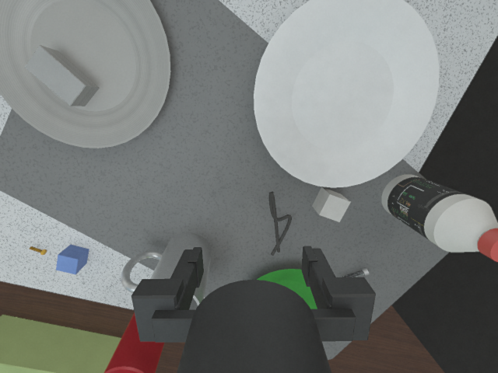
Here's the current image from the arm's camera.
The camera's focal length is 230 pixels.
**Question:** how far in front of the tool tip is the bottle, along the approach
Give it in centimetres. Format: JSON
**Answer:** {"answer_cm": 9.6}

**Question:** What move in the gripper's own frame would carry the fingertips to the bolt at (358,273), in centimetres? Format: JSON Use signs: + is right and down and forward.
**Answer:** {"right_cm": 17.9, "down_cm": 15.8, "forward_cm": 19.1}

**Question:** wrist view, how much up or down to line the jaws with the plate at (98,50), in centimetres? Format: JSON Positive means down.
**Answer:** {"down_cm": -17.0}

